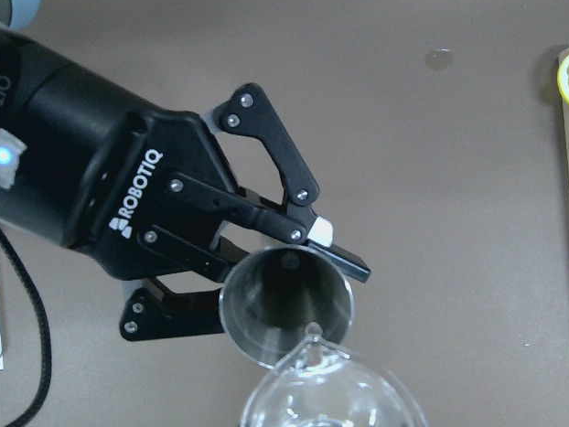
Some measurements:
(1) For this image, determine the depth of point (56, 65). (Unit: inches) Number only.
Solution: 6.5
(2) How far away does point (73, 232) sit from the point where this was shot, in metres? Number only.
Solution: 0.181
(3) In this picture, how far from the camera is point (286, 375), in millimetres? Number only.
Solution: 129
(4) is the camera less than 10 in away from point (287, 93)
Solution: No.
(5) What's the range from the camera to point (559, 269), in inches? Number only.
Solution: 15.7
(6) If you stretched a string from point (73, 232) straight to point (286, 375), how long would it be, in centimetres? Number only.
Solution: 11.2
